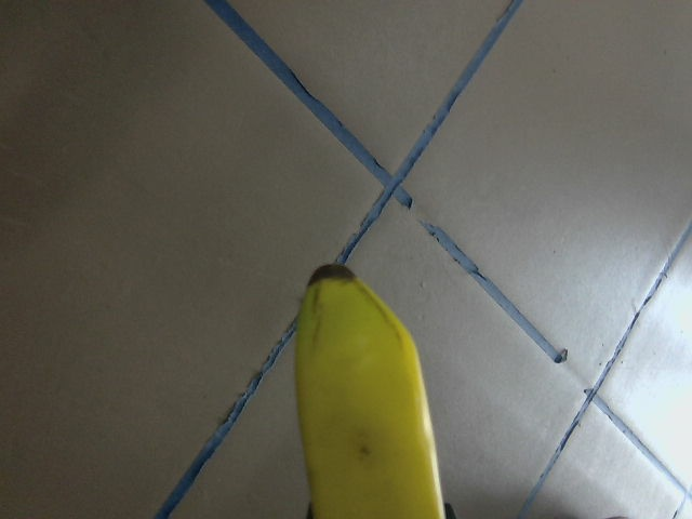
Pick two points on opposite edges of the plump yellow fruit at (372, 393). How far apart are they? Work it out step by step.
True size ≈ 3.2 cm
Edges: (299, 404), (424, 386)
Size in the image = √((424 − 299)² + (404 − 386)²) = 126 px
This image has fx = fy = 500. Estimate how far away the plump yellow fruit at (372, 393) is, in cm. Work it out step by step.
Distance from the camera = focal length × true size / size in the image = 500 × 3.2 / 126 = 12.7 cm
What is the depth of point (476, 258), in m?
0.45
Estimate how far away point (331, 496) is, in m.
0.12
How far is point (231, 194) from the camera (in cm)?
32.6
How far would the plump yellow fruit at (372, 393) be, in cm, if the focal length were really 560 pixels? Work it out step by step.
Distance from the camera = focal length × true size / size in the image = 560 × 3.2 / 126 = 14.2 cm
